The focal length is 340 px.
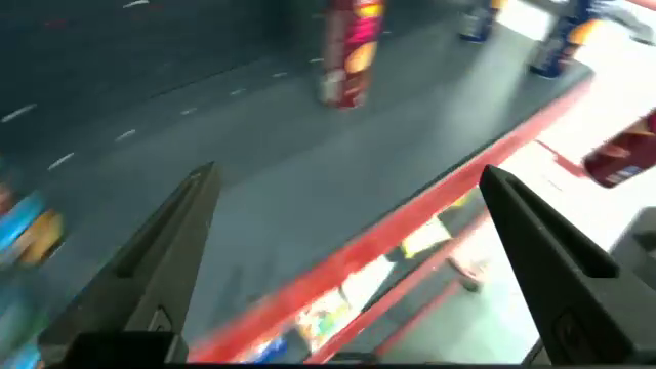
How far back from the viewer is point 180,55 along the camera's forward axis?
0.428 metres

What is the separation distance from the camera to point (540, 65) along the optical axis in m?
0.590

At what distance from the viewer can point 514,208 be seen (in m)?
0.105

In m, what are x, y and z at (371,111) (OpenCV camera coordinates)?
(0.066, -0.119, 0.507)

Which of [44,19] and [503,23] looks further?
[503,23]

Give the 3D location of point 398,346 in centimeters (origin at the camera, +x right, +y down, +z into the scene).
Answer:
(24.3, 53.8, 116.5)

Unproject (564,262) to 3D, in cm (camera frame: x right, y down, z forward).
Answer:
(5.8, 1.8, 8.3)

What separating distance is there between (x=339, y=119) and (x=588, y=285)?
437 millimetres

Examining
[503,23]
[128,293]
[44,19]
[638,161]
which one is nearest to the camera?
[128,293]

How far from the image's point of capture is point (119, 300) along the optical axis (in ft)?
0.231

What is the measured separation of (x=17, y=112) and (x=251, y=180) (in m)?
0.255

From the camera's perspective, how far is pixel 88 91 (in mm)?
389

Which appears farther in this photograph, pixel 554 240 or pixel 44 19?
pixel 44 19

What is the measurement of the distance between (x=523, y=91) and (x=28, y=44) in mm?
655

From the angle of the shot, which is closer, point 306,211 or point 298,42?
point 306,211

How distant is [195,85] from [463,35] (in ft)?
1.692

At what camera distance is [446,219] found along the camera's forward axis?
2.948 ft

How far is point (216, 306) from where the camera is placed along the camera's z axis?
319 millimetres

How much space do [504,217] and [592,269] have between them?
31 mm

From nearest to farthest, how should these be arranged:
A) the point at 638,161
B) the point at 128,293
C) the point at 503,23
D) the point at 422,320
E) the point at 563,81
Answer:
the point at 128,293 → the point at 638,161 → the point at 563,81 → the point at 503,23 → the point at 422,320

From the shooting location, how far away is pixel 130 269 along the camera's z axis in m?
0.080

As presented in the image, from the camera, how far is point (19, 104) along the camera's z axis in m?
0.357

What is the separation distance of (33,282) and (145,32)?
0.947 ft
